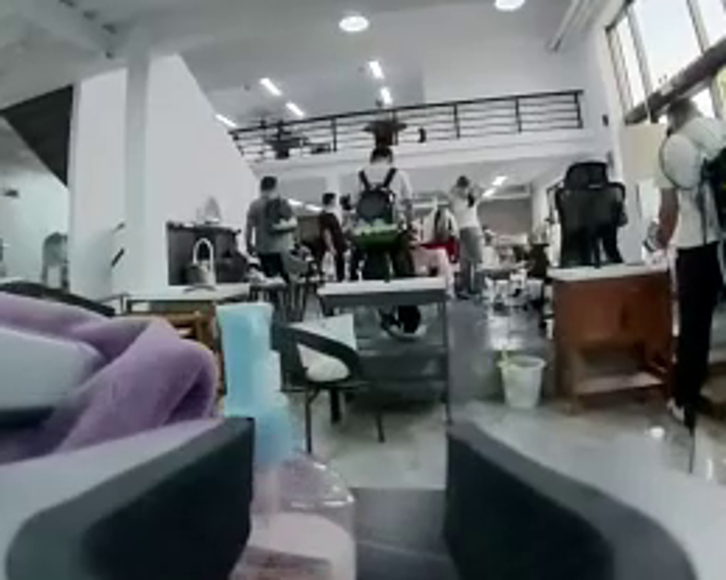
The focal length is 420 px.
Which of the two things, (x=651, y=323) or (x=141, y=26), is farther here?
(x=141, y=26)

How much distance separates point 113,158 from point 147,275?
1.45 metres

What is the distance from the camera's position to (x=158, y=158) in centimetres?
293.7

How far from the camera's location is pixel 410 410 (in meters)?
2.50

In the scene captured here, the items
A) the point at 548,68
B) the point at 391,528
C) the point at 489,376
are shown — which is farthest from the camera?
the point at 548,68

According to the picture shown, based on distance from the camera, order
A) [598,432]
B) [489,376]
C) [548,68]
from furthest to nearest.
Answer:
[548,68] > [489,376] > [598,432]

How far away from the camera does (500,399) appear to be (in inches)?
98.20

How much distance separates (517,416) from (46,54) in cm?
458.3

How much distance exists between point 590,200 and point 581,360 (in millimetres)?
1005

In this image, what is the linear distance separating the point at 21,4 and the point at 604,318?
4.06 meters

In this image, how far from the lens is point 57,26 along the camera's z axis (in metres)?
2.22

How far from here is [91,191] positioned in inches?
128.23

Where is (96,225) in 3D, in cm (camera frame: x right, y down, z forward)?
(-236.2, -51.0, 333.1)

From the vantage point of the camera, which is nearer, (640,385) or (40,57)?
(640,385)

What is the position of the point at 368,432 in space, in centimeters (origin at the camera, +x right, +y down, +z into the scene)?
(3.2, 76.2, 224.6)

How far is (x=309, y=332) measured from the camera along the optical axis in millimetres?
1885

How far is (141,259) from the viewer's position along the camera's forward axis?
2.83 m

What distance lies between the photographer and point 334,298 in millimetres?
2368

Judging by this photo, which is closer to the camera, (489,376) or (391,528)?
(391,528)

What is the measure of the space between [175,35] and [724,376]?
4.24 meters

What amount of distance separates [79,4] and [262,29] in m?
1.43

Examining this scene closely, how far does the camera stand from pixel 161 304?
251.0 centimetres

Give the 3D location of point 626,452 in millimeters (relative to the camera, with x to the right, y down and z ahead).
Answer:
(1088, 706, 1603)
